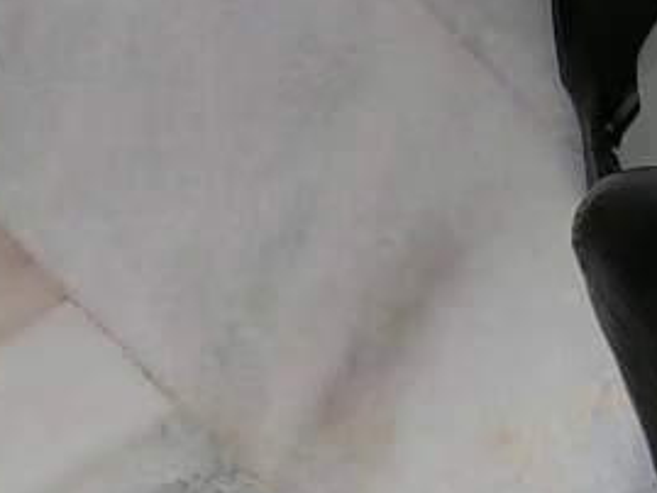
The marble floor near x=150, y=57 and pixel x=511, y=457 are fourteen inches apart.
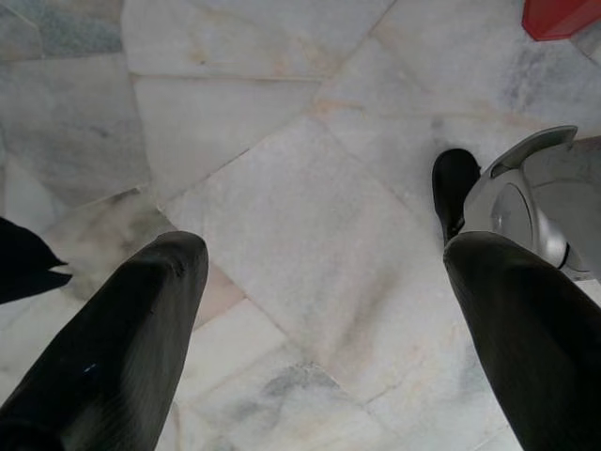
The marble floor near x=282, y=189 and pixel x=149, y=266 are twenty-two inches apart.
